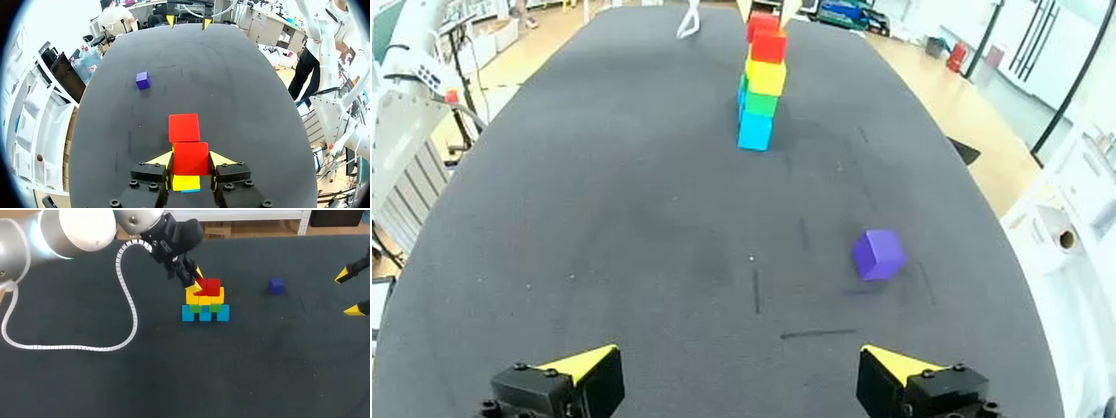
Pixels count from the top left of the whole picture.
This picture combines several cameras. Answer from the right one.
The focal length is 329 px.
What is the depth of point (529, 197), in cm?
25.0
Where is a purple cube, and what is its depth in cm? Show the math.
Pixel: (878, 251)
Edges: (879, 229), (879, 281)
Apparent size = 281 - 229 = 52 px
Real size ≈ 4.2 cm
Depth = focal length * real size / apparent size = 329 * 4.2 / 52 = 26.6 cm
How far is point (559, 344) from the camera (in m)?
0.18
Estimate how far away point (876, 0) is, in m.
3.24
